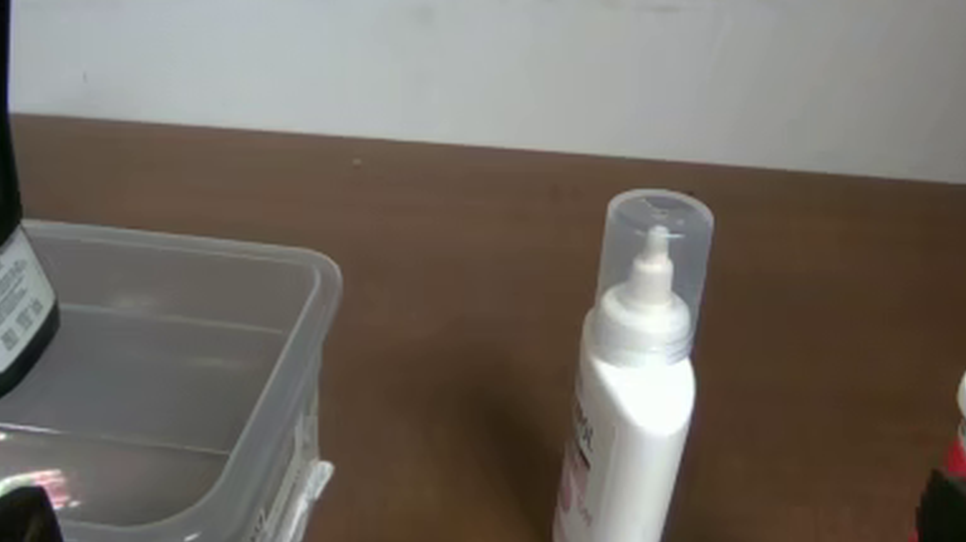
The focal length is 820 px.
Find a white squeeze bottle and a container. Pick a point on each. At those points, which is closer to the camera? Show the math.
White squeeze bottle: at (634, 381), depth ~ 23.6 cm
Container: at (157, 419), depth ~ 33.0 cm
Comparison: 23.6 < 33.0
Closer: white squeeze bottle
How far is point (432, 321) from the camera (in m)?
0.428
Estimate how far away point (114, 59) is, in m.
0.629
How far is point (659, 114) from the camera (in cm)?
61.1
